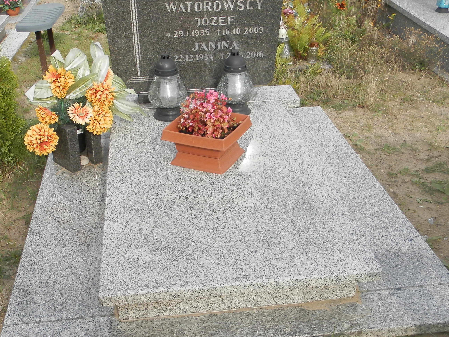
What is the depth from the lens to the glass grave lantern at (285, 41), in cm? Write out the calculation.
Edge pixels: (281, 20), (285, 58)
Physical size across the line of sight ≈ 29.4 cm
Apparent size = √((285 − 281)² + (58 − 20)²) = 38 px
Focal length ≈ 580 px
Depth = focal length × physical size ÷ apparent size = 580 × 29.4 ÷ 38 = 448.7 cm
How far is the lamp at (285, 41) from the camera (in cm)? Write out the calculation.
Edge pixels: (281, 20), (285, 58)
Physical size across the line of sight ≈ 29.6 cm
Apparent size = √((285 − 281)² + (58 − 20)²) = 38 px
Depth = focal length × physical size ÷ apparent size = 580 × 29.6 ÷ 38 = 451.8 cm
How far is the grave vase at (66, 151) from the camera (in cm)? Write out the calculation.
Edge pixels: (64, 124), (69, 171)
Physical size across the line of sight ≈ 24.4 cm
Apparent size = √((69 − 64)² + (171 − 124)²) = 47 px
Depth = focal length × physical size ÷ apparent size = 580 × 24.4 ÷ 47 = 301.1 cm
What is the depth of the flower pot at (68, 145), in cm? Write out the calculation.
Edge pixels: (66, 124), (72, 172)
Physical size across the line of sight ≈ 24.9 cm
Apparent size = √((72 − 66)² + (172 − 124)²) = 48 px
Depth = focal length × physical size ÷ apparent size = 580 × 24.9 ÷ 48 = 300.9 cm
